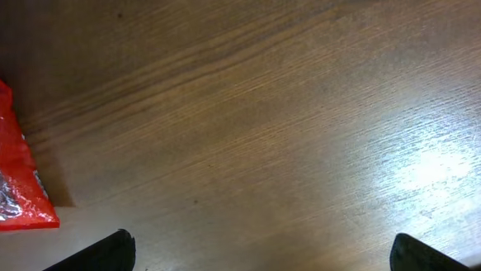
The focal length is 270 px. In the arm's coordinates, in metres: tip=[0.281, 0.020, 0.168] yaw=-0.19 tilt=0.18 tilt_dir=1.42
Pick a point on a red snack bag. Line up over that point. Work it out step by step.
Red snack bag: pixel (26, 207)
Going straight down, the gripper lands at: (263, 139)
Gap right in the picture ~ -0.236 m
Gap up in the picture ~ -0.067 m
Picture right, in the arm's axes = (cos(yaw), sin(yaw)) = (cos(-0.19), sin(-0.19)) = (0.982, -0.189)
Picture up, in the arm's axes = (-sin(yaw), cos(yaw)) = (0.189, 0.982)
Move = gap right * picture right + gap up * picture up = -0.236 * (0.982, -0.189) + (-0.067) * (0.189, 0.982) = (-0.244, -0.021) m
Target = tip + move = (0.281, 0.020) + (-0.244, -0.021) = (0.037, -0.001) m
Length of the move = sqrt((-0.244)**2 + (-0.021)**2) = 0.245 m
Lined up already (within 0.02 m)? 0.245 >= 0.02, so no
